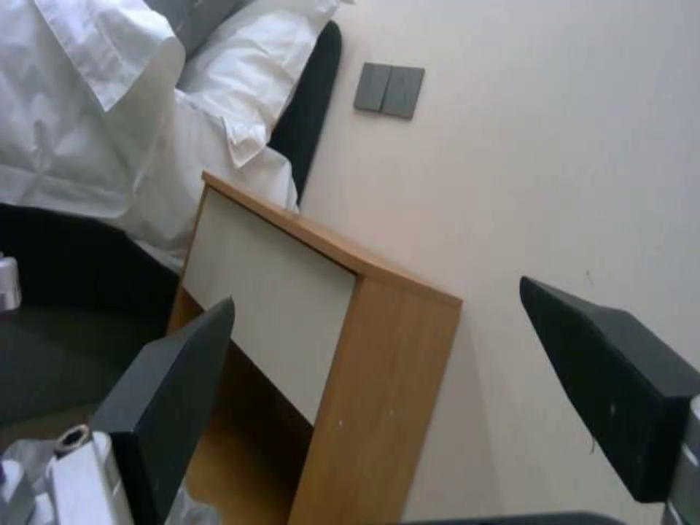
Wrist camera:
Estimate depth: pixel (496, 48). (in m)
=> About 0.687 meters.
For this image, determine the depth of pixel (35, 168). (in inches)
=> About 19.0 inches.
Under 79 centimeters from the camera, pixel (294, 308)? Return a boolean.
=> True
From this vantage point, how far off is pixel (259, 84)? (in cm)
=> About 81.5 centimeters.
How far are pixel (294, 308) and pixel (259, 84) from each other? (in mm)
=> About 512 millimeters.
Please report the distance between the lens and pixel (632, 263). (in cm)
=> About 52.3 centimeters.
